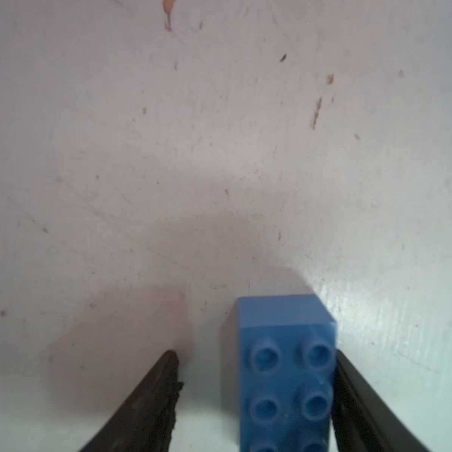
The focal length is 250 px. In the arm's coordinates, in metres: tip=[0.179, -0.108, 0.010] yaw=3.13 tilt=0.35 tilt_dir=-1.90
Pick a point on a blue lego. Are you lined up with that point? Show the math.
Blue lego: pixel (287, 327)
Spot straight below the gripper: (250, 368)
Offset right in the picture: about 0.009 m
Offset up in the picture: about 0.023 m
Picture right, in the arm's axes = (cos(yaw), sin(yaw)) = (cos(3.13), sin(3.13)) = (-1.000, 0.012)
Picture up, in the arm's axes = (-sin(yaw), cos(yaw)) = (-0.012, -1.000)
Move = offset right * picture right + offset up * picture up = 0.009 * (-1.000, 0.012) + 0.023 * (-0.012, -1.000) = (-0.009, -0.023) m
New position = tip + move = (0.179, -0.108) + (-0.009, -0.023) = (0.170, -0.131) m
Length of the move = sqrt((-0.009)^2 + (-0.023)^2) = 0.025 m
Lined up (within 0.02 m)? 0.025 >= 0.02, so no
